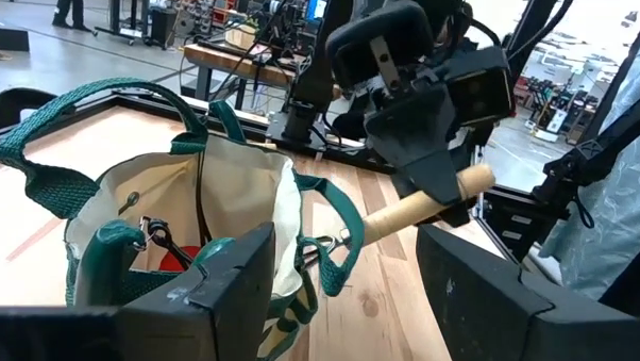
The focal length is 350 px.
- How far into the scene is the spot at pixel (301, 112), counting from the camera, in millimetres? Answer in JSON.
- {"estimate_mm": 710}
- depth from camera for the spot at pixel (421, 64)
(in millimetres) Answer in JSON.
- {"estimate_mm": 260}
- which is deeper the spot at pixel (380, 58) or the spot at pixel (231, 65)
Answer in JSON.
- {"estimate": "spot at pixel (231, 65)"}
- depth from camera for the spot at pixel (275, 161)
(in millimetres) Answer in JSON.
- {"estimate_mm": 294}
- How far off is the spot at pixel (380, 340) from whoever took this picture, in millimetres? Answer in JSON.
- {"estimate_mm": 335}
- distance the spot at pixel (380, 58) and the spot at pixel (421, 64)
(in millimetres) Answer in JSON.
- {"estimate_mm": 48}
